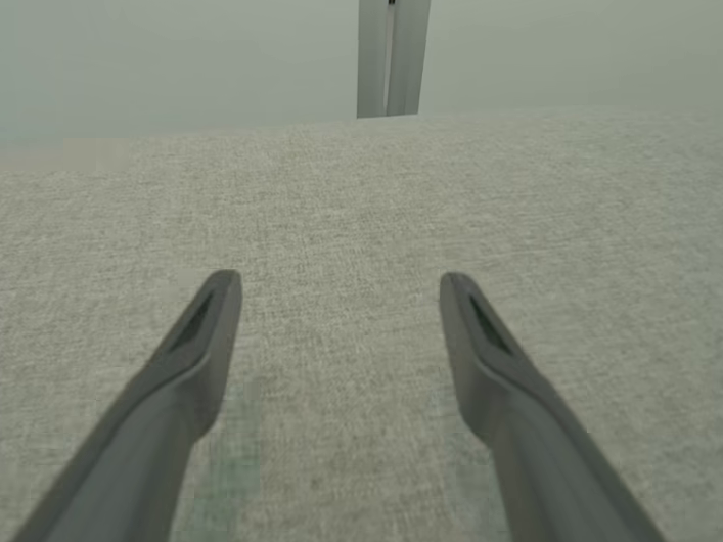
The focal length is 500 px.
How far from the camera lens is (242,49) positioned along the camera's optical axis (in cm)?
50.9

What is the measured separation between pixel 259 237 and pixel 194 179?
2.24 inches

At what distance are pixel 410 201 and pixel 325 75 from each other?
410 mm

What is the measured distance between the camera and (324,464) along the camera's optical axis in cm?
10.4

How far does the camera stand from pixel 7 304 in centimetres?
13.7

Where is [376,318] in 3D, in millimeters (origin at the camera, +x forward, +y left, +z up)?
(137, -4, -13)

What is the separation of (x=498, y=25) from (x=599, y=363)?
0.531m

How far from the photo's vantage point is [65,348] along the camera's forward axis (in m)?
0.125

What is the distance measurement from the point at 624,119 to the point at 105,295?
257mm

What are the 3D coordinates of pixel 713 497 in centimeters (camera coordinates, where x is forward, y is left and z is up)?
(10.2, -7.0, -4.5)

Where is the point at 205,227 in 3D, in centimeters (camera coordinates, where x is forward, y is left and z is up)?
(17.0, 5.4, 1.5)

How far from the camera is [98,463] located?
64mm

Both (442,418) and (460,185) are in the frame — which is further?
(460,185)

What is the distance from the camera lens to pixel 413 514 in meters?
0.097

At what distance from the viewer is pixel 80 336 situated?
0.420ft

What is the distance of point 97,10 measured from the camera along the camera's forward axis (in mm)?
453

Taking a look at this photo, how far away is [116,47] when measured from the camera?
0.478m

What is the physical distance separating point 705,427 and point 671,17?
0.655 meters

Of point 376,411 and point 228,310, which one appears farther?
point 376,411

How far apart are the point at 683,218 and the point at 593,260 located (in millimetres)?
49

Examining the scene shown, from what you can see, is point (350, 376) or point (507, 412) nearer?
point (507, 412)

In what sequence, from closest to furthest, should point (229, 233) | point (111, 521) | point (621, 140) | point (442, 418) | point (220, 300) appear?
point (111, 521) < point (220, 300) < point (442, 418) < point (229, 233) < point (621, 140)

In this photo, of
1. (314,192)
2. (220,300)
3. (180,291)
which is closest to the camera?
(220,300)
